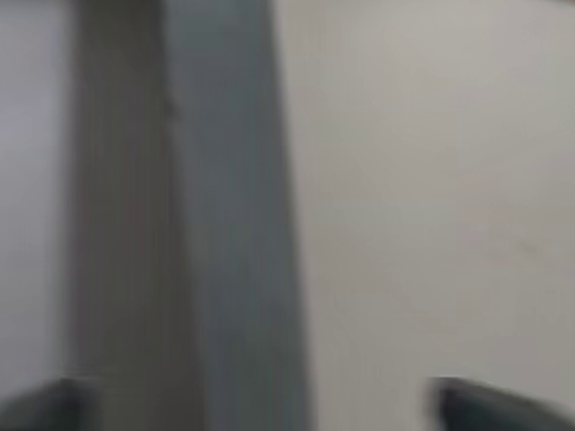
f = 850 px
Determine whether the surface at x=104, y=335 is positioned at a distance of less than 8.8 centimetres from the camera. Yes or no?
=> No
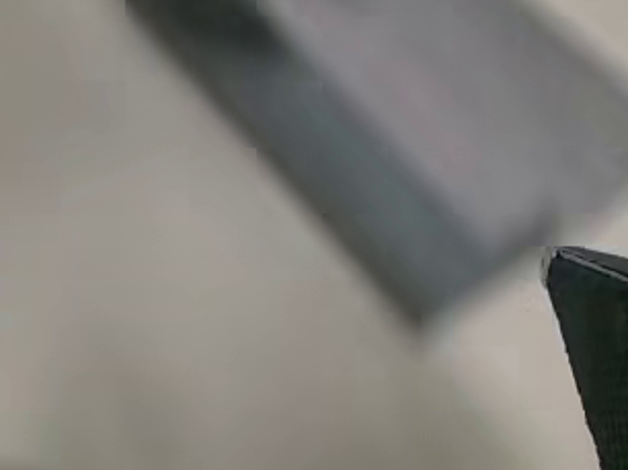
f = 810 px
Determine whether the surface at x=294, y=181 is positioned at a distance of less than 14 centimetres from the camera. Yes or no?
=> No
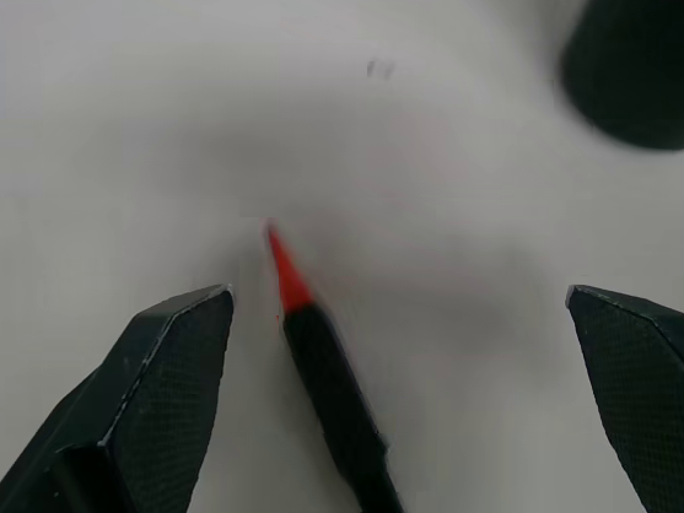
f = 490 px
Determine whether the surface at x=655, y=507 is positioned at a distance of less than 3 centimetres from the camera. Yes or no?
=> No
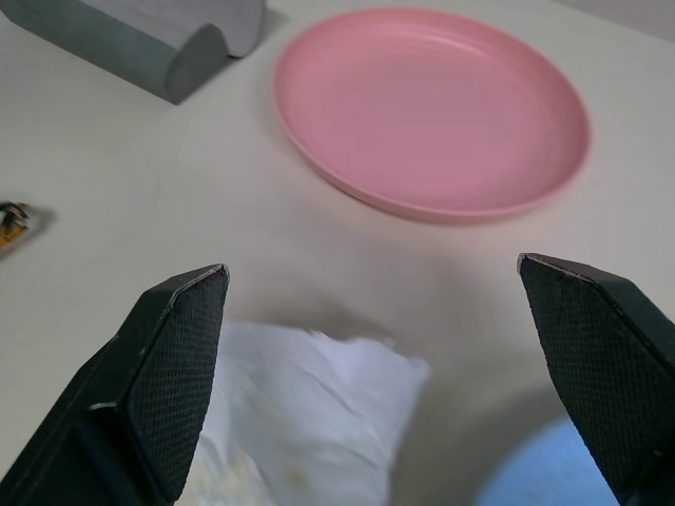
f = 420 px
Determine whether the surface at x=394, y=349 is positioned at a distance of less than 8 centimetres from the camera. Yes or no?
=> No
